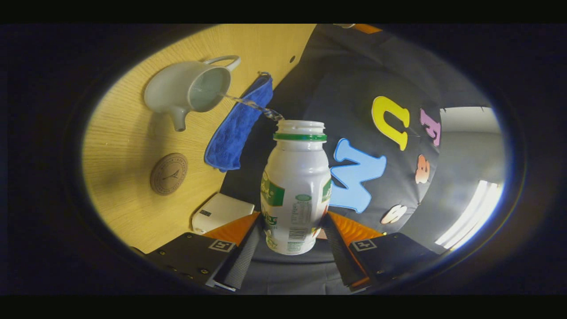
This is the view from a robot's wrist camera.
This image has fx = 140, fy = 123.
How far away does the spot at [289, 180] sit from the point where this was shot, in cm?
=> The depth is 9.6 cm.
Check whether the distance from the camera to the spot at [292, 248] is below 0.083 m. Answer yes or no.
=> No.
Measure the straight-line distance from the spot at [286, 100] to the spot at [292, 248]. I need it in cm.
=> Estimated: 53.8 cm.
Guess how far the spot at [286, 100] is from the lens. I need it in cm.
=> Around 46.8 cm.
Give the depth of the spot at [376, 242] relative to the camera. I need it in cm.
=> The camera is 6.0 cm from the spot at [376, 242].
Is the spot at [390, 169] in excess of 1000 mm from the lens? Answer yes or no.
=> No.
